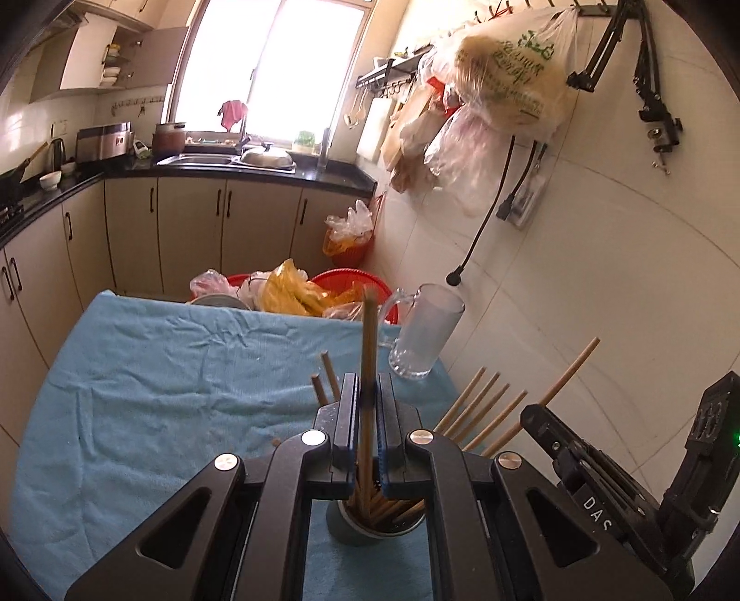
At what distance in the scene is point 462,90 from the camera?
389 millimetres

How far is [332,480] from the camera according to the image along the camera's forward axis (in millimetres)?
64

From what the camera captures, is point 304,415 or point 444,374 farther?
point 444,374

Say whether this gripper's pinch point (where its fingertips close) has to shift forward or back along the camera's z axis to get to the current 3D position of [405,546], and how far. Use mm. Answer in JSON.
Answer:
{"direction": "forward", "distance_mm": 110}

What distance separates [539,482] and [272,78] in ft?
6.650

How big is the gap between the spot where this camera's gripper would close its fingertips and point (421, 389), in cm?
36.3

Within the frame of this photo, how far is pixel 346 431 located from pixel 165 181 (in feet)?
4.795

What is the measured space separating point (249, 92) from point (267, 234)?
1.019 m

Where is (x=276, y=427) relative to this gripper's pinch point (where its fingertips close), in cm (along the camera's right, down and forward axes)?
(-11.7, 11.9, 20.1)

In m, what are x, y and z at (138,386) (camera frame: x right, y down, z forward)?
(-0.320, 0.109, 0.290)

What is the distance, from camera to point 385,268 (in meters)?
1.115

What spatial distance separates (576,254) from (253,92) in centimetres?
189.4

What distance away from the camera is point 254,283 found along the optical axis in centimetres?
80.3

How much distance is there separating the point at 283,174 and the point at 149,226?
0.750 meters

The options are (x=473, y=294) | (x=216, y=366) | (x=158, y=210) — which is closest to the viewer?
(x=216, y=366)

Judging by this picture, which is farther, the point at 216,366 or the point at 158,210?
the point at 158,210

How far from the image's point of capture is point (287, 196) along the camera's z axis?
48.35 inches

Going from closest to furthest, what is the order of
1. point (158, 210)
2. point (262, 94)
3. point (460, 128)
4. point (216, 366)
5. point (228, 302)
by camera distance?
point (216, 366), point (460, 128), point (228, 302), point (158, 210), point (262, 94)

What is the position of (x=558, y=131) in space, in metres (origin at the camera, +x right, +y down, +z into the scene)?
(0.367, -0.339, 0.373)

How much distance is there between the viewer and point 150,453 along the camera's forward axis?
230mm

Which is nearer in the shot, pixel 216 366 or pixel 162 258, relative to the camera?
pixel 216 366

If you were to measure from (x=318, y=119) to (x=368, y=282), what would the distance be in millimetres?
1304

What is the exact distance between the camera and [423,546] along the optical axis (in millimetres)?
243

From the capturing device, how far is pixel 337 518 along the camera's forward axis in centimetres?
21.6

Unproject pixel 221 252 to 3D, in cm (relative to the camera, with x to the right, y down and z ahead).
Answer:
(-74.6, -28.3, 129.6)

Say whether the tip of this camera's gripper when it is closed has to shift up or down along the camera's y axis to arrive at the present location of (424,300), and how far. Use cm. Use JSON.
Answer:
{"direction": "up", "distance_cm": 4.6}

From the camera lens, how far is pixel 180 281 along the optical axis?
1.315 m
